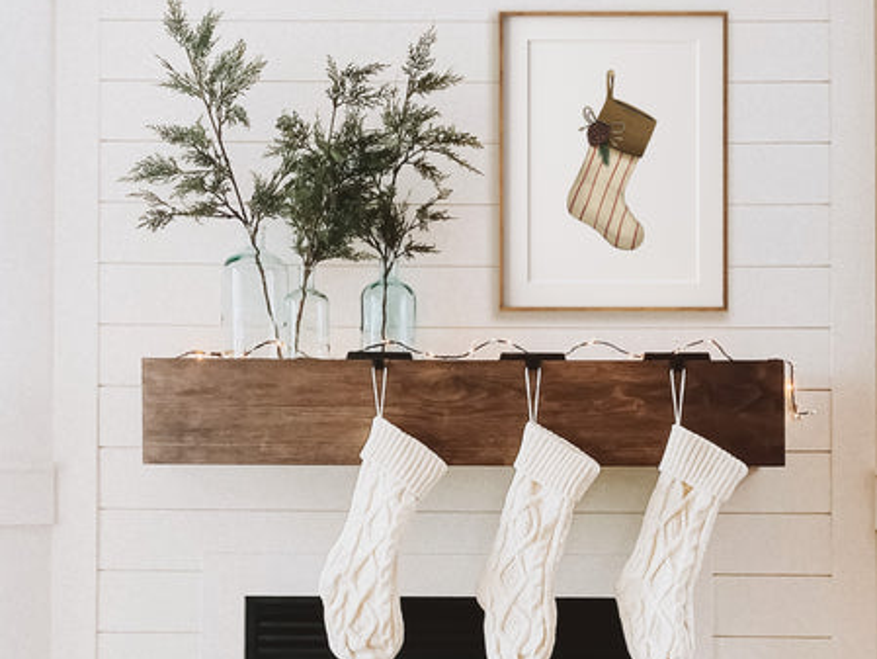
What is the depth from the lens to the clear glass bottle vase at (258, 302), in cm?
218.6
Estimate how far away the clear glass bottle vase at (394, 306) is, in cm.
218.0
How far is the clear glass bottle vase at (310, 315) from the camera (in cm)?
217.2
